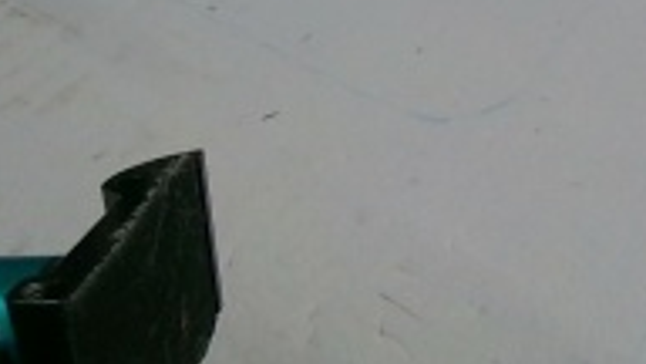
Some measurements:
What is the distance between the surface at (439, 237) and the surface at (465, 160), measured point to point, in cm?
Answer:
3.3
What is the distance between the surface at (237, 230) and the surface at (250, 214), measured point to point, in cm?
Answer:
0.7
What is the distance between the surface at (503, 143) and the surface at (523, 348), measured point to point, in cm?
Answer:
7.5
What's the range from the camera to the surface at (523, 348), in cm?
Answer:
18.1
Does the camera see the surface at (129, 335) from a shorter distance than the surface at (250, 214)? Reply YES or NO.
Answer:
YES.
